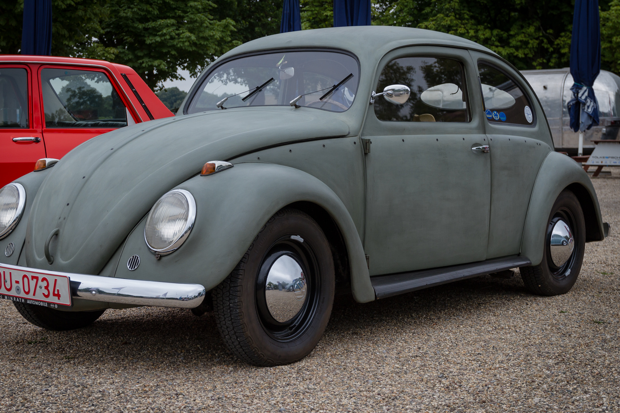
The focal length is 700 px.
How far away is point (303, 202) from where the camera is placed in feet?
11.6

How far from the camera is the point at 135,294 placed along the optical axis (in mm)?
2934

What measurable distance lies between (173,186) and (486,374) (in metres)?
1.75

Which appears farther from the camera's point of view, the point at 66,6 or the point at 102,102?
the point at 66,6

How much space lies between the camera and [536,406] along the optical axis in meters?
2.98

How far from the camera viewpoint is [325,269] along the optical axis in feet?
11.6

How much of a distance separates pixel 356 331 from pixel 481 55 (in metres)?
2.15

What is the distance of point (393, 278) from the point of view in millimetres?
4024

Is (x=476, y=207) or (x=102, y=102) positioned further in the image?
(x=102, y=102)

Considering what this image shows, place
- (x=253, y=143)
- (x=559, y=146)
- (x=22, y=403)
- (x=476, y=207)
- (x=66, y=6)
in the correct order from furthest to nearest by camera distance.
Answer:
1. (x=559, y=146)
2. (x=66, y=6)
3. (x=476, y=207)
4. (x=253, y=143)
5. (x=22, y=403)

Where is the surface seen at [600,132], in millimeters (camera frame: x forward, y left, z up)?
(20634, -8444, 2156)

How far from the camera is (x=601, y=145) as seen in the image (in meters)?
17.0

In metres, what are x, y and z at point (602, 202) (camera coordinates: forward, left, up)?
(12.19, -5.03, 0.08)

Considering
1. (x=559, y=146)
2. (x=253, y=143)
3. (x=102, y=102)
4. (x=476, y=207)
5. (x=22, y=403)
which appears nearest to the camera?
(x=22, y=403)

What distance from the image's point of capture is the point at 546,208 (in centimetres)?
501

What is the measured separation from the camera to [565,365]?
11.6ft

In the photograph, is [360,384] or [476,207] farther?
[476,207]

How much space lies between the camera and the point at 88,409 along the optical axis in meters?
2.84

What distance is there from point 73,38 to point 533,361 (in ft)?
54.4

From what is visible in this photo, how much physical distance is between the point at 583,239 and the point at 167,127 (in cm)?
345

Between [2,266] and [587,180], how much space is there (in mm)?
4185

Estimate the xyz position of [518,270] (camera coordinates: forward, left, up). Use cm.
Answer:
(649, -192, -59)

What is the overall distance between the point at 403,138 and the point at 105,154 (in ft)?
5.58
